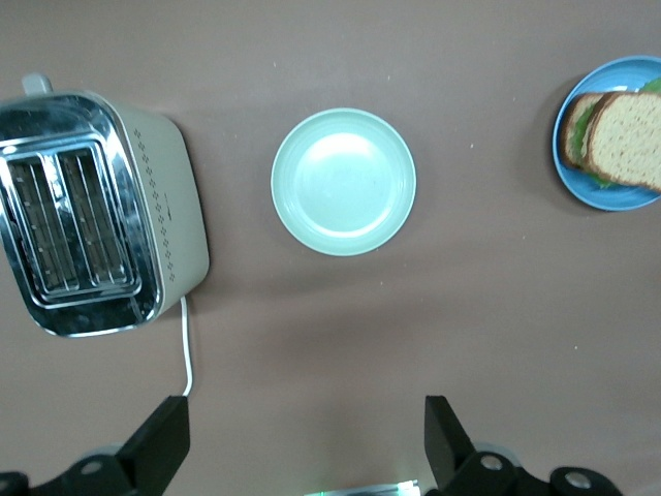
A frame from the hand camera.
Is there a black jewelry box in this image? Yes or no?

No

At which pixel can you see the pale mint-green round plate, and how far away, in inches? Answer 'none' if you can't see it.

<344, 182>, 22.4 inches

